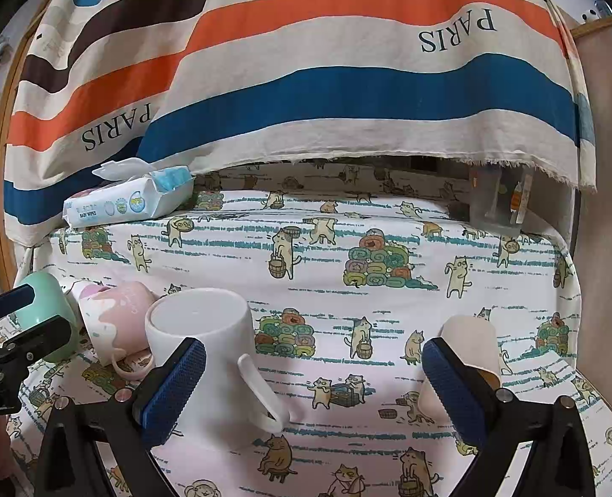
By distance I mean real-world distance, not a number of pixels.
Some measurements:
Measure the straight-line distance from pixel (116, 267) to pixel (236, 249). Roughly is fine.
207 mm

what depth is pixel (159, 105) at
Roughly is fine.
329 mm

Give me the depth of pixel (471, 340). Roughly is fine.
196 mm

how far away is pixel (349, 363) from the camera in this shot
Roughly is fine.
269 mm

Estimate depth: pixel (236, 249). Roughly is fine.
277 mm

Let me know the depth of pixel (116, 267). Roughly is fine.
307 mm

